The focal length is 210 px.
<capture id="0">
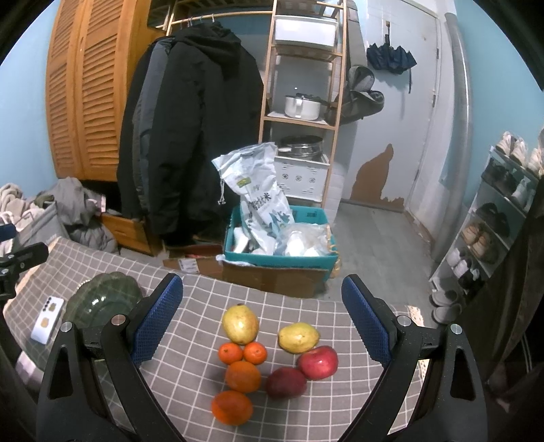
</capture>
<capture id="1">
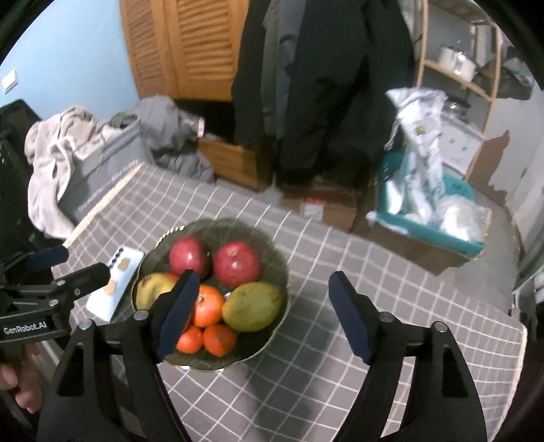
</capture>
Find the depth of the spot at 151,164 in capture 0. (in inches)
~22.7 inches.
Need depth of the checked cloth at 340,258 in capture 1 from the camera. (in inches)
~12.4 inches.
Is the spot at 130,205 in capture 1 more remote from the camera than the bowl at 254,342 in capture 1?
Yes.
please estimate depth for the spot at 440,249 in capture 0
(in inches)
~41.6 inches.
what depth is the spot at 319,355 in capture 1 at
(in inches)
~8.9 inches.
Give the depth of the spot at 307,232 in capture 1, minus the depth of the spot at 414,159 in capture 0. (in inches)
-40.4 inches.
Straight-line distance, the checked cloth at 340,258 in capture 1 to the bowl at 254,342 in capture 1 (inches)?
~7.2 inches.
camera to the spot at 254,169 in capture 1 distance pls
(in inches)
~32.8 inches.
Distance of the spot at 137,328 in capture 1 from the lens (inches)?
~2.4 inches.
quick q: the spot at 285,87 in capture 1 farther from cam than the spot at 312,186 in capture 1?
No.
